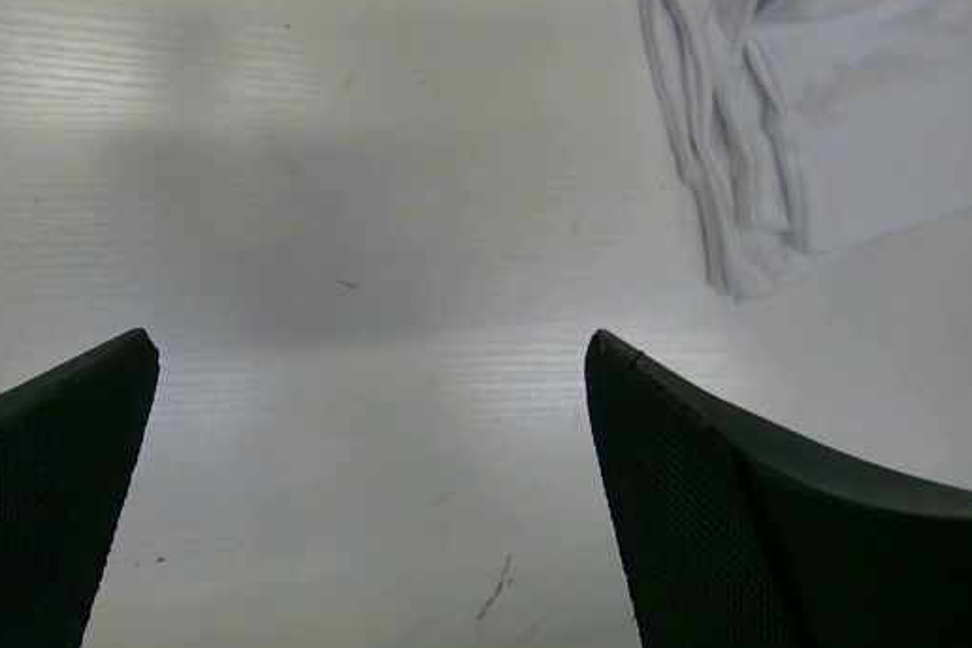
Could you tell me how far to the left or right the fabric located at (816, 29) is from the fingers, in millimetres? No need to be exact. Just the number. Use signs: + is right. +209
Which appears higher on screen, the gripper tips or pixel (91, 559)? the gripper tips
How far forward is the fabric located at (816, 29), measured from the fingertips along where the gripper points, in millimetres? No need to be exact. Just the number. 232
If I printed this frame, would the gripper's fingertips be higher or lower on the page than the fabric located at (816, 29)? lower
